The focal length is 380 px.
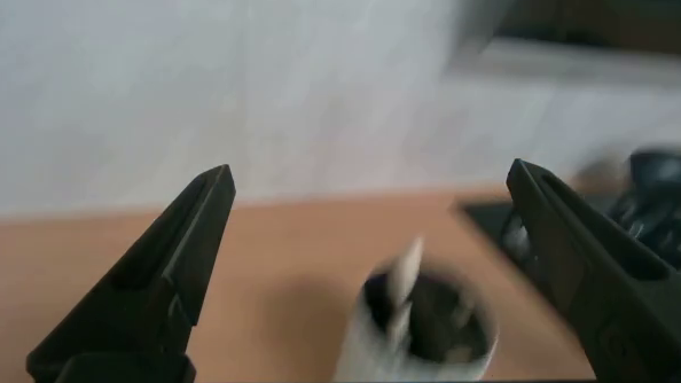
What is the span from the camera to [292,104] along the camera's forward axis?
0.725 meters

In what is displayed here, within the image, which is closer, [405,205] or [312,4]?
[312,4]

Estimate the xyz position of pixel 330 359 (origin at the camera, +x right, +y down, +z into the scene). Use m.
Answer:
(-0.014, 0.246, 0.548)

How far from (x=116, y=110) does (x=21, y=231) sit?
0.268 metres

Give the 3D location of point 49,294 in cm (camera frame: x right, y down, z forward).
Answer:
(-42.8, 15.1, 55.5)

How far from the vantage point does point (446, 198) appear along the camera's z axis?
3.028ft

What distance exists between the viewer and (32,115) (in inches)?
23.22

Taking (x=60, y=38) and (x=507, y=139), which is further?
(x=507, y=139)

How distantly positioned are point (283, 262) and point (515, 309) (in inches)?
17.11

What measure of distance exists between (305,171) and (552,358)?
0.578 m

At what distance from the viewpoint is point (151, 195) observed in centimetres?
75.5

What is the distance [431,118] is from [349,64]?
24.6 centimetres

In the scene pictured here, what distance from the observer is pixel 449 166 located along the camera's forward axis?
957 mm

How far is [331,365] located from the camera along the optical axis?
1.777 feet

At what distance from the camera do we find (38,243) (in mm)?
630

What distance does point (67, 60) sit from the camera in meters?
0.563

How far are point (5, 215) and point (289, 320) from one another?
531 millimetres

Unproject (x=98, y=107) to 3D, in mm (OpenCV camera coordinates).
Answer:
(-393, -137, 612)

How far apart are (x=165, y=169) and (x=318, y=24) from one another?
38.8 cm

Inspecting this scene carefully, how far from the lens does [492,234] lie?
2.745 feet

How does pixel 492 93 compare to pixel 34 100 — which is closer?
pixel 34 100
